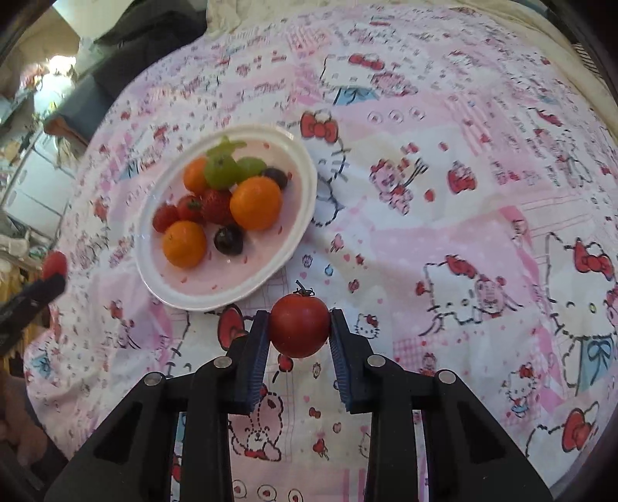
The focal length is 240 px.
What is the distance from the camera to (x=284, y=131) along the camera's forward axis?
20.9cm

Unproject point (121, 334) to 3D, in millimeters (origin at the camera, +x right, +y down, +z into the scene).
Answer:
(-189, 82, 191)

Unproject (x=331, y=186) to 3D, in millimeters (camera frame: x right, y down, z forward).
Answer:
(28, -60, 196)

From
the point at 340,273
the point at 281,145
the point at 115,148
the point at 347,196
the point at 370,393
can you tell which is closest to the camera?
the point at 370,393

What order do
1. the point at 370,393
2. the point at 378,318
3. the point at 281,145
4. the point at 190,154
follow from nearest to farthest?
1. the point at 370,393
2. the point at 378,318
3. the point at 281,145
4. the point at 190,154

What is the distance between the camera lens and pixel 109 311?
0.672 ft

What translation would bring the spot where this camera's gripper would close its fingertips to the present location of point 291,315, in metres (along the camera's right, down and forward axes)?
(-0.005, -0.009, -0.021)

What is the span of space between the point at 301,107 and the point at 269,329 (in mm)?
220

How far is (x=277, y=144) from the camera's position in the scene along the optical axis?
0.22 m

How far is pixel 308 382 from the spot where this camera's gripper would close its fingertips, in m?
0.05

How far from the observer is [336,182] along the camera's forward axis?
196 millimetres

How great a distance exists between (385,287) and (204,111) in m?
0.34

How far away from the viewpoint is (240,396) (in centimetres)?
6.2

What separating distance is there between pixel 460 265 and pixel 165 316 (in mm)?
250

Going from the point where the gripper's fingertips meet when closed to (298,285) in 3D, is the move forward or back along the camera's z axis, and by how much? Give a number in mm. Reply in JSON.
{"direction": "forward", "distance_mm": 48}

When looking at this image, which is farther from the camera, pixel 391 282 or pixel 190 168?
pixel 190 168

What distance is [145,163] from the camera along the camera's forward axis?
0.859ft

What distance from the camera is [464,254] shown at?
0.14 metres

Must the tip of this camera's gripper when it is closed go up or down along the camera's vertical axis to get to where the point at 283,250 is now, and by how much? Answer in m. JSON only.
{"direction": "up", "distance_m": 0.041}

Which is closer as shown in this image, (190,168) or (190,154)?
(190,168)

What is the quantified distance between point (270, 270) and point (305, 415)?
106 millimetres

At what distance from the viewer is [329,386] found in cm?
14.0

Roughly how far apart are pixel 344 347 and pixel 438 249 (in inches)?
4.41

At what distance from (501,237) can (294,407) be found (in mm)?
197

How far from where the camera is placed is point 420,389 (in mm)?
63

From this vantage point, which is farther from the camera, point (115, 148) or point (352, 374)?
point (115, 148)

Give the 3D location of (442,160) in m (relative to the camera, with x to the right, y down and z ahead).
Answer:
(0.122, -0.082, 0.164)
